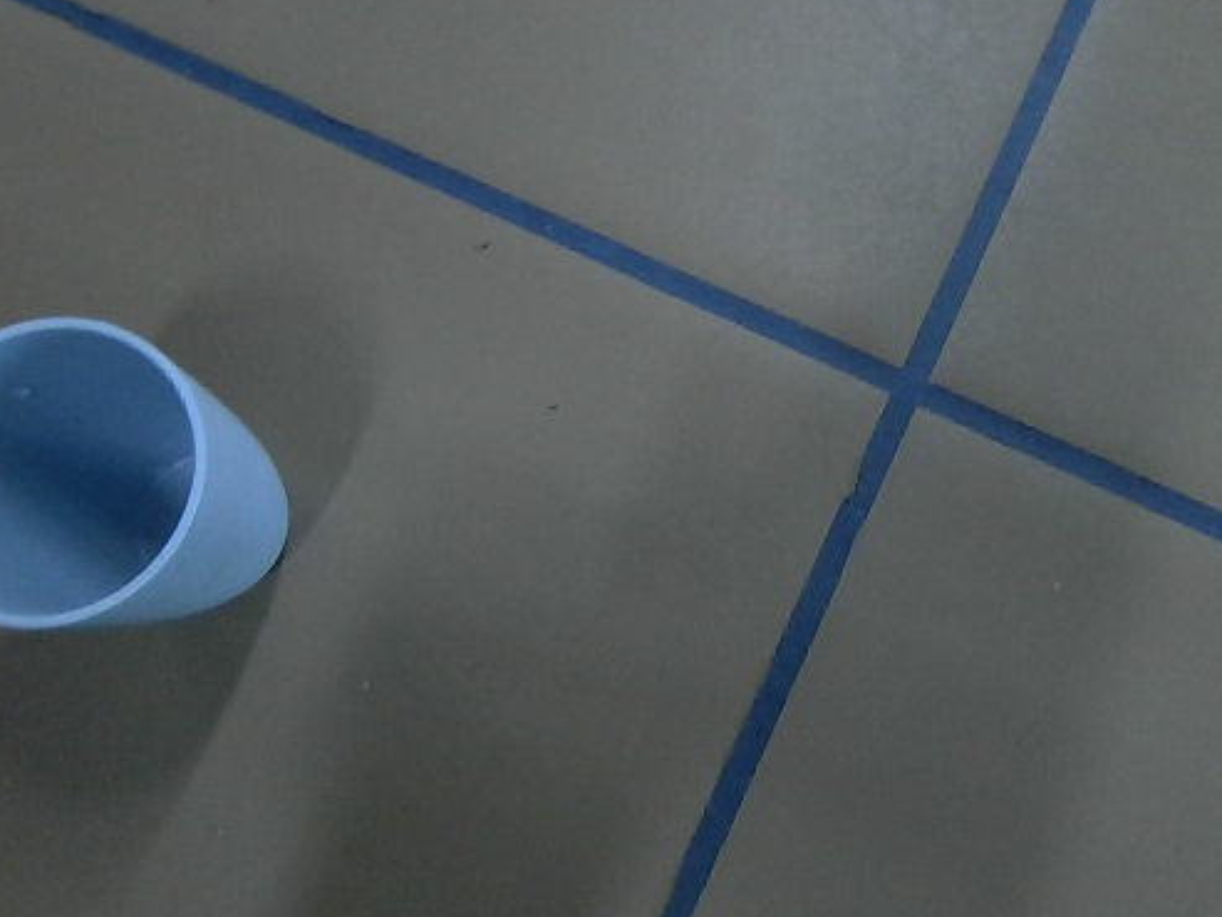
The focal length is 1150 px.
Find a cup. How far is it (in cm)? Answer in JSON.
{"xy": [80, 487], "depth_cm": 35.9}
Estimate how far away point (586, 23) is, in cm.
43.0
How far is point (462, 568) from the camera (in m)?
0.386
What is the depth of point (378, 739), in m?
0.373
